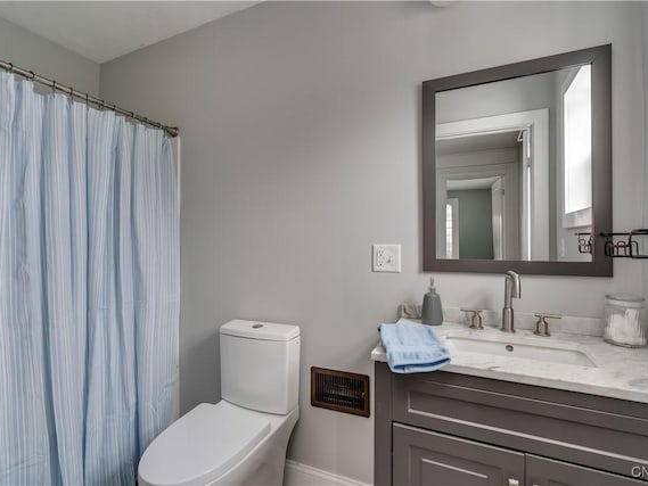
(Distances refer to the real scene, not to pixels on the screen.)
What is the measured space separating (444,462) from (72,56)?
3054 mm

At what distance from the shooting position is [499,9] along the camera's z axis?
130 cm

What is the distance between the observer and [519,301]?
1.26 m

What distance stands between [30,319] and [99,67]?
77.4 inches

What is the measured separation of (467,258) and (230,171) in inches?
51.6

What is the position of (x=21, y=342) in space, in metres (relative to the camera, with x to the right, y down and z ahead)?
(-1.16, 0.38, 1.16)

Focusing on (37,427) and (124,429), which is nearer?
(37,427)

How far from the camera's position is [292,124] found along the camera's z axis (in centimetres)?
164

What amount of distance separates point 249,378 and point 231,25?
1.95 meters

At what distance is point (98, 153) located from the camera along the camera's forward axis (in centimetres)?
142

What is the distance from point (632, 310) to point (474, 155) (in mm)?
758

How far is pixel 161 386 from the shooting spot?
66.7 inches

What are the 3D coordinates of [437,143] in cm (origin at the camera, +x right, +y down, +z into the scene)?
(49, -43, 138)

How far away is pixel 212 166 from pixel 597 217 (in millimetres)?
1814

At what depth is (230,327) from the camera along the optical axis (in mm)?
1594

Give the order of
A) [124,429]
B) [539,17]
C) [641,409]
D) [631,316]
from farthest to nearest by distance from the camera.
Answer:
[124,429] → [539,17] → [631,316] → [641,409]

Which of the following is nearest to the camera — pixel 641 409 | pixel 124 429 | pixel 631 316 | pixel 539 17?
pixel 641 409

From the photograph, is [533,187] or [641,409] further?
[533,187]

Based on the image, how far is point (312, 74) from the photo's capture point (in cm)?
160

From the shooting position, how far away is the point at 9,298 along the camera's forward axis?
1.14 m

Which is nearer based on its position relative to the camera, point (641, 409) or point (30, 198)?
point (641, 409)

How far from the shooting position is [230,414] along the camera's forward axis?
143 cm

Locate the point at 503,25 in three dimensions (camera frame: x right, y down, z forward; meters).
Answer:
(0.72, -0.88, 1.29)
